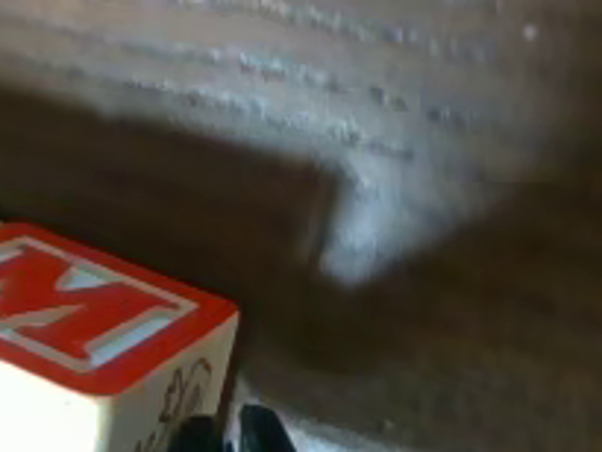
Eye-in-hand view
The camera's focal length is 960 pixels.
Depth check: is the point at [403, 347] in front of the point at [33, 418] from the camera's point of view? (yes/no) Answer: no
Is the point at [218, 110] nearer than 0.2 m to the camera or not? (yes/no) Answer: yes
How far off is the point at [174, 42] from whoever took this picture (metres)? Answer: 0.102
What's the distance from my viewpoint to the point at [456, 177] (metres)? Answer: 0.097
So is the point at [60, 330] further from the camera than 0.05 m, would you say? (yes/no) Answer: yes
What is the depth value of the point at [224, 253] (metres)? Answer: 0.105
